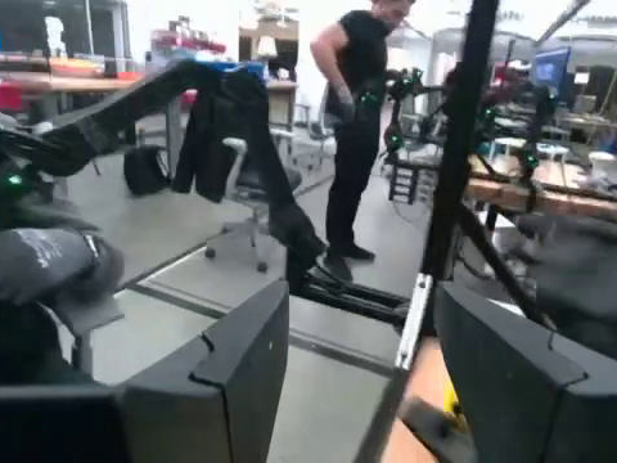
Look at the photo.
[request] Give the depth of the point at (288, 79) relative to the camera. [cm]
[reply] 536.5 centimeters
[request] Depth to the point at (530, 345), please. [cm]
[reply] 6.8 centimeters
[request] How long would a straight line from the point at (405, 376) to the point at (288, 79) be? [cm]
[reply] 524.3 centimeters
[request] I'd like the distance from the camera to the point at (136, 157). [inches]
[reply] 153.1 inches
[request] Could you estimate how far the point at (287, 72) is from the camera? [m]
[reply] 5.355 meters
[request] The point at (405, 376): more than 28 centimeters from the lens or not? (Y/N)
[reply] Y
